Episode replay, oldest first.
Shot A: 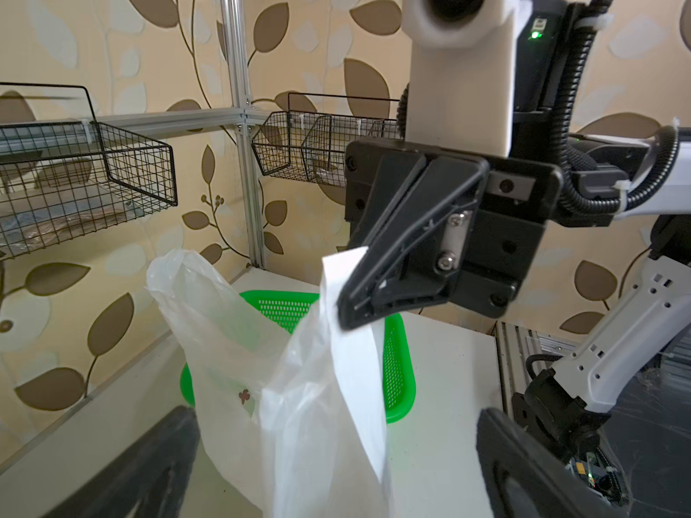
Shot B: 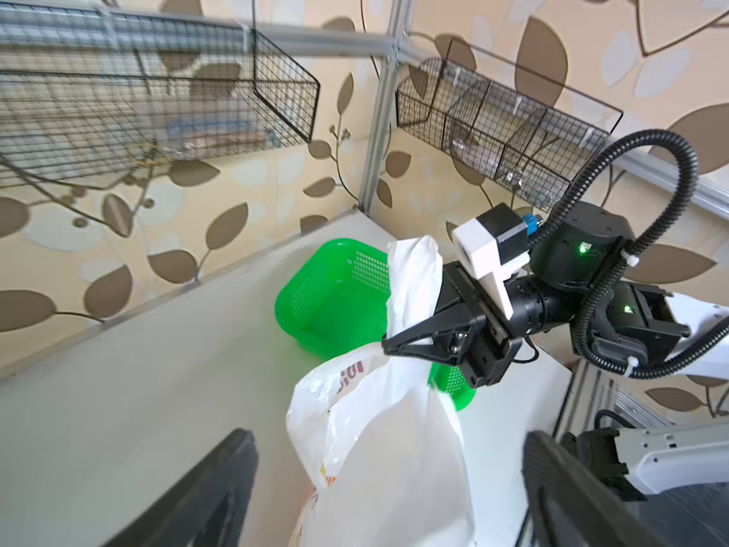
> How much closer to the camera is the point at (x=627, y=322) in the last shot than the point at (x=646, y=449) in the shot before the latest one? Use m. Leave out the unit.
0.238
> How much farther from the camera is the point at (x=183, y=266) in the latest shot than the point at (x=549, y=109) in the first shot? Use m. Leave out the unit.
0.474
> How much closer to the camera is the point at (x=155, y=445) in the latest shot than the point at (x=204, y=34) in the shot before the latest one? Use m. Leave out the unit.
0.145
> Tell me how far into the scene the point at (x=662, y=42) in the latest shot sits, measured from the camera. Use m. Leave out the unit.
0.421
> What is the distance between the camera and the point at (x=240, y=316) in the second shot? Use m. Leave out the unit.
0.629
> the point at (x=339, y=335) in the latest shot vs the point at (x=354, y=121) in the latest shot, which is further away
point at (x=354, y=121) in the latest shot
